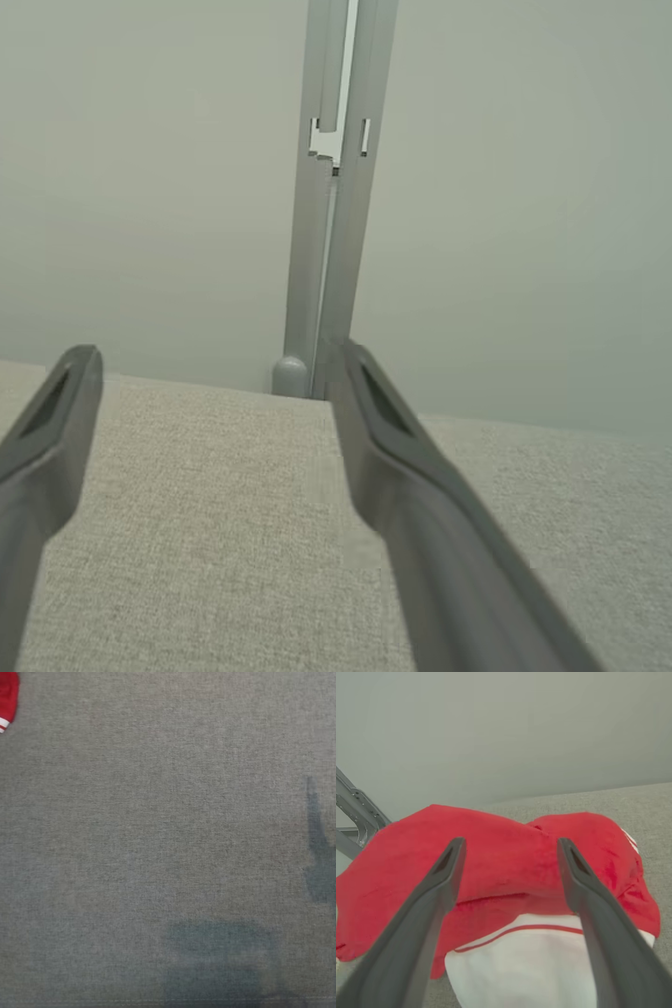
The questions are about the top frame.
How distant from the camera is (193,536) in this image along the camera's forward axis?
0.793 ft

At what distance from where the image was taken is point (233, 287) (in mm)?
629

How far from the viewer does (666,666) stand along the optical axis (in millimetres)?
233

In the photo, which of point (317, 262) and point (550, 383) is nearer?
point (317, 262)

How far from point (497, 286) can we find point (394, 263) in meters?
0.104

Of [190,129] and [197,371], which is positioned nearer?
[190,129]

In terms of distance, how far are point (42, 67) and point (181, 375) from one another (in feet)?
1.224

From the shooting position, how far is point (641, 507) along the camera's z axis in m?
0.319

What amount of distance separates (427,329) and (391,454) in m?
0.577

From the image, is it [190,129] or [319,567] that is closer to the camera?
[319,567]

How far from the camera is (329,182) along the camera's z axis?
58.4 centimetres

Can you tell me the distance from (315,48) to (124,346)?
38.5cm

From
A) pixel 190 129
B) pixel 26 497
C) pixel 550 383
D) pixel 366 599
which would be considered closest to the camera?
pixel 26 497

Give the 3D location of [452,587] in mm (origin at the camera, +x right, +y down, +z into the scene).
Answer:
(13, 29, 71)

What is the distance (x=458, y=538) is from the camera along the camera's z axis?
76 millimetres

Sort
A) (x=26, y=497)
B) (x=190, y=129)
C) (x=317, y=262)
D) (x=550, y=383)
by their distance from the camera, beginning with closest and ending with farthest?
(x=26, y=497), (x=190, y=129), (x=317, y=262), (x=550, y=383)

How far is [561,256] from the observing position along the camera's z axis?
621mm

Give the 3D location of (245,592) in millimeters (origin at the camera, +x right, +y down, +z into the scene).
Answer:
(-35, 99, 222)

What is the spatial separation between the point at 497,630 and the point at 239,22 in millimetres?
561

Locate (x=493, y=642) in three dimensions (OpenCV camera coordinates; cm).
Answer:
(1.6, 3.2, 6.6)

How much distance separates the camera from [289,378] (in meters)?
0.671

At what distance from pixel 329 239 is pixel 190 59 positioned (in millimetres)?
226

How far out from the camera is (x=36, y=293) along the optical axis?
0.629 m
